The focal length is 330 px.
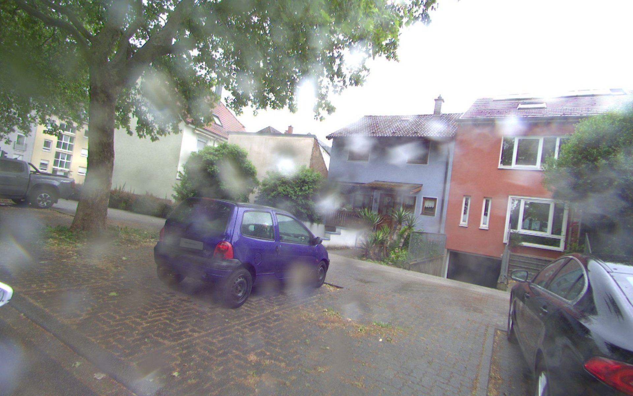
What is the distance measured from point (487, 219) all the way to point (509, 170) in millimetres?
2347

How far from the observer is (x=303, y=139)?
70.6 ft

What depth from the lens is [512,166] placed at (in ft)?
48.7

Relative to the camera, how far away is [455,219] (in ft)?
51.9

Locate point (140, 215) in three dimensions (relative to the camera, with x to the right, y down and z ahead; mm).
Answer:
(-8870, 441, 16284)

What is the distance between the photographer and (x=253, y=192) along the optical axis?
20.1 m

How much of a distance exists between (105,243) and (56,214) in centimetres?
733

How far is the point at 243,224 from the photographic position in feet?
15.4

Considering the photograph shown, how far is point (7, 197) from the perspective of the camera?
1243 cm

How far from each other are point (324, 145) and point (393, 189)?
42062mm

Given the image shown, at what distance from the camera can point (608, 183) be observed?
8.23 m

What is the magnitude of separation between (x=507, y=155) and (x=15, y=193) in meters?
22.8

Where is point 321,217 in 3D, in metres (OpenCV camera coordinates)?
(0.21, 0.59, 19.32)

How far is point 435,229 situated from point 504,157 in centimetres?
593

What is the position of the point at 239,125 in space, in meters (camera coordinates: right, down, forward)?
(-8.50, -8.41, 35.09)

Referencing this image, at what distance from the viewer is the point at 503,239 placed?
14.7m

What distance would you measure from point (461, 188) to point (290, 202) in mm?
8622

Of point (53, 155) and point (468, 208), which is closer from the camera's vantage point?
point (468, 208)

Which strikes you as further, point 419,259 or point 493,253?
point 493,253

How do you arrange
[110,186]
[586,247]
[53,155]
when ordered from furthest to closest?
1. [53,155]
2. [586,247]
3. [110,186]

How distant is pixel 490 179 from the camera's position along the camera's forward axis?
15213 mm

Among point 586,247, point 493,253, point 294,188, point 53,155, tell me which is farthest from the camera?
point 53,155

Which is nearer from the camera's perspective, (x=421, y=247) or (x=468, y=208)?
(x=421, y=247)
